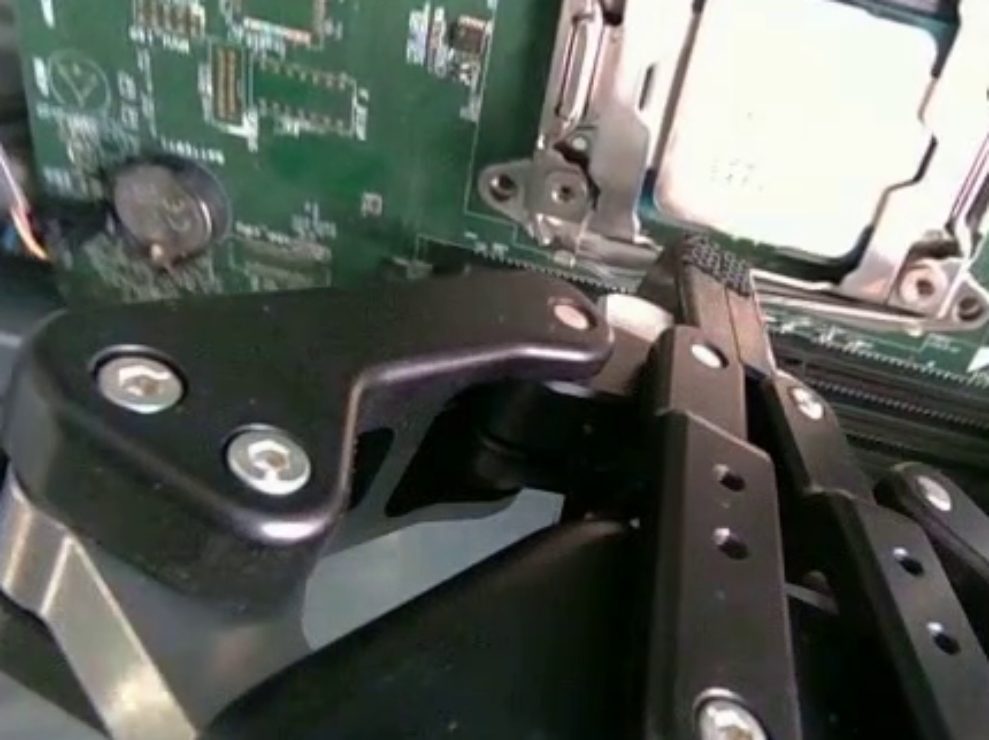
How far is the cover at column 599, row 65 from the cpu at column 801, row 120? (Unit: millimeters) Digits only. 36
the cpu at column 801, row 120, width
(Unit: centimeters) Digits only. 4.4
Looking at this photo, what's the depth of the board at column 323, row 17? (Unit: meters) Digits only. 0.162
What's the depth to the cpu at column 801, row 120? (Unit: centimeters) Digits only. 15.4
